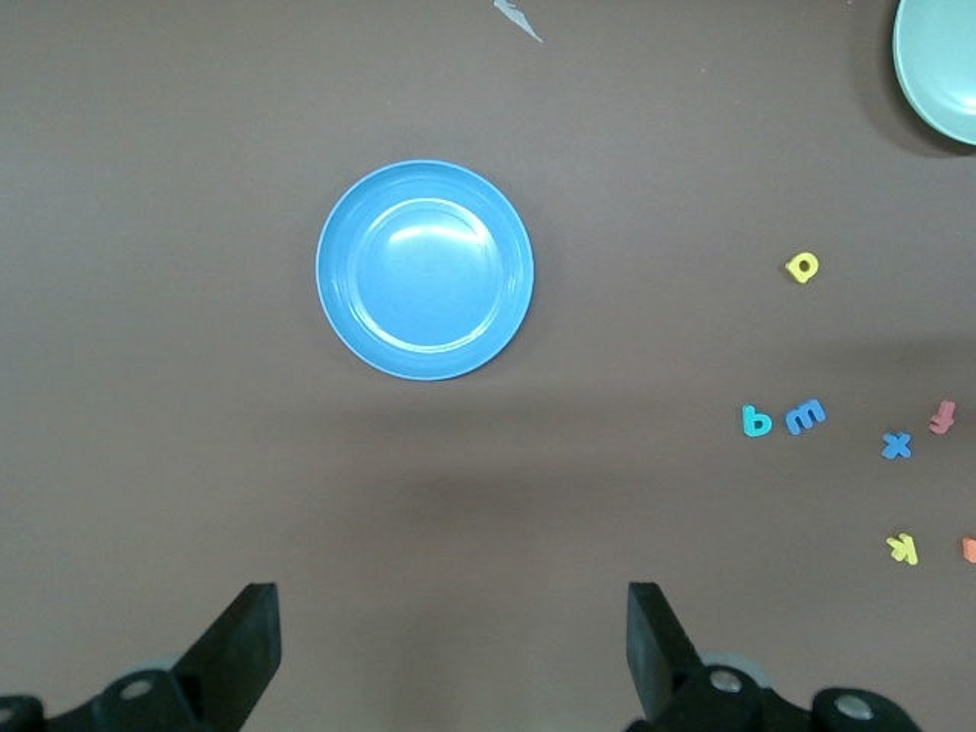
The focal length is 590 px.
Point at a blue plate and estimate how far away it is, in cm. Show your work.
Location: (424, 270)
Edges: (425, 160), (425, 378)
Size in pixels = 378 − 160 = 218 px
Real size ≈ 19.7 cm
Depth = focal length × real size / size in pixels = 590 × 19.7 / 218 = 53.3 cm
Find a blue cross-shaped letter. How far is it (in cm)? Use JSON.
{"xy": [895, 449], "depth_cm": 58.6}
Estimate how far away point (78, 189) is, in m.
0.546
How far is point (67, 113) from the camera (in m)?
0.535
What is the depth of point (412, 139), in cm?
54.0
